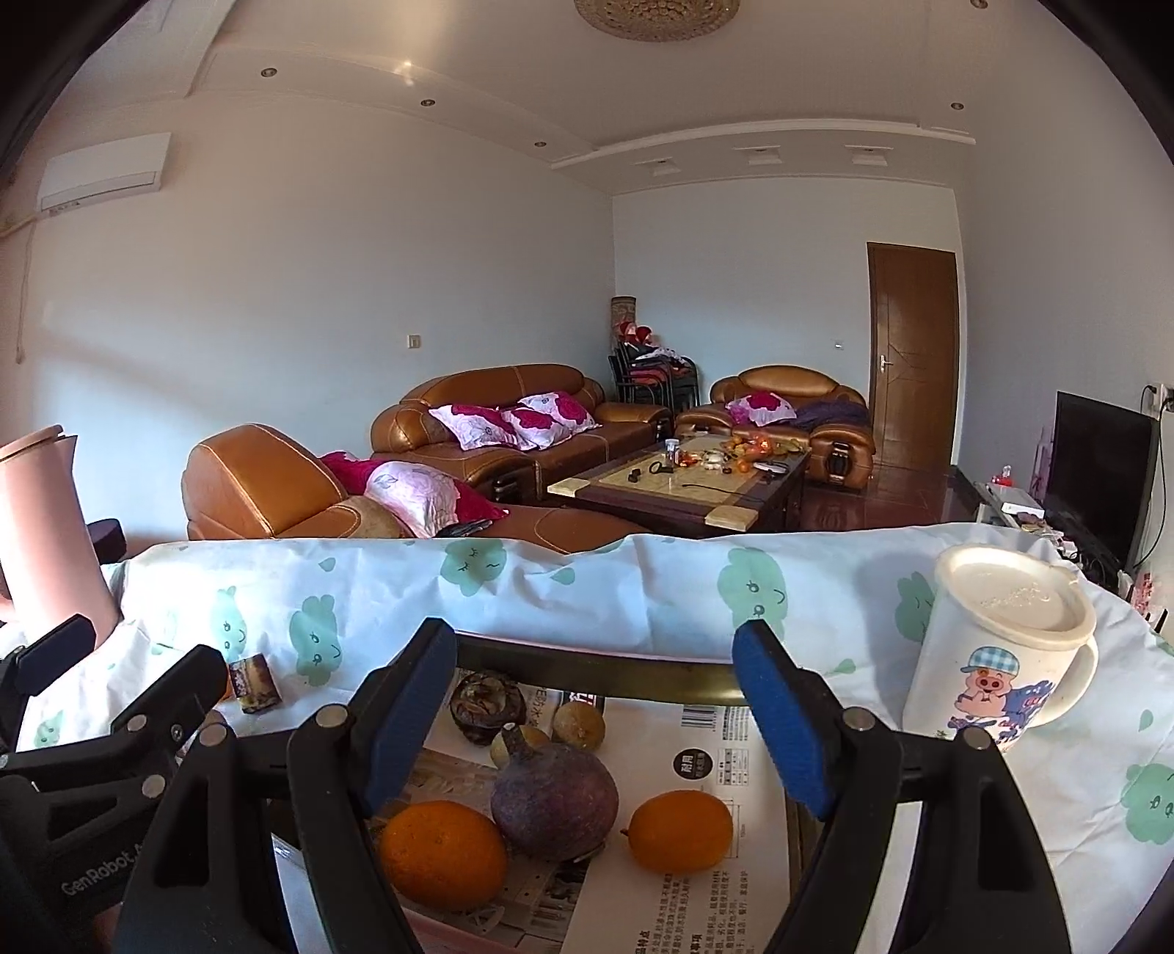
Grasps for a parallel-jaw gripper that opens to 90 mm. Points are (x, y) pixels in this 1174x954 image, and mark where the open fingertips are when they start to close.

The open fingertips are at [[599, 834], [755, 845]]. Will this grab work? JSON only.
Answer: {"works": false, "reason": "blocked"}

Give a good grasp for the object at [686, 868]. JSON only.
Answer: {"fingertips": [[635, 926], [726, 781]]}

